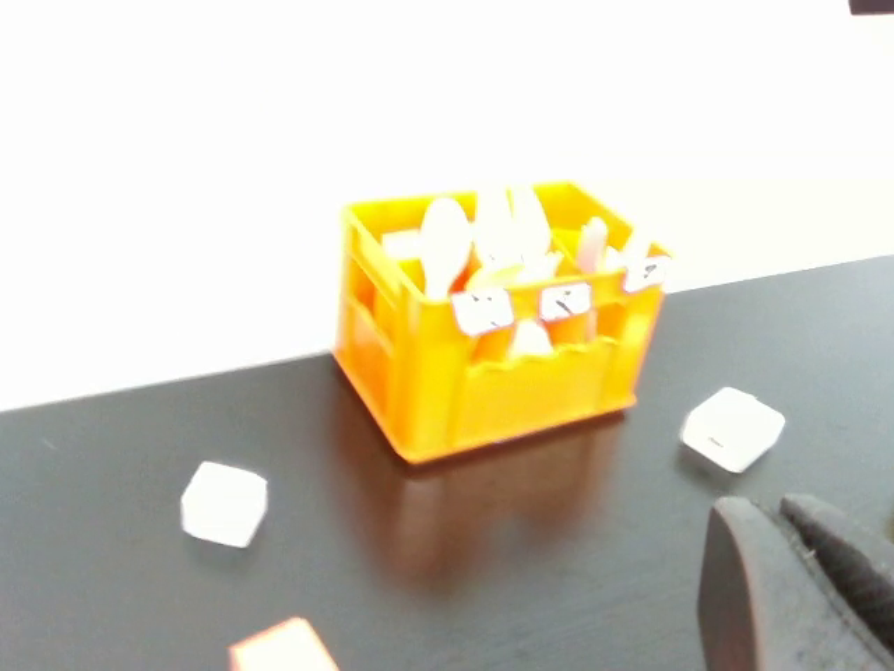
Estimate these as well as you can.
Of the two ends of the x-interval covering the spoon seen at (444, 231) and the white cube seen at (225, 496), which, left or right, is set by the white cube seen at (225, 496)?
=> Left
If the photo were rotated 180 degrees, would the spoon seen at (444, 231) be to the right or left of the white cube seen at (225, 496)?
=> Left
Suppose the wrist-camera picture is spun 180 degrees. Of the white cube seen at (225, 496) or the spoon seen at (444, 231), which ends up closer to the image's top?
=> The white cube
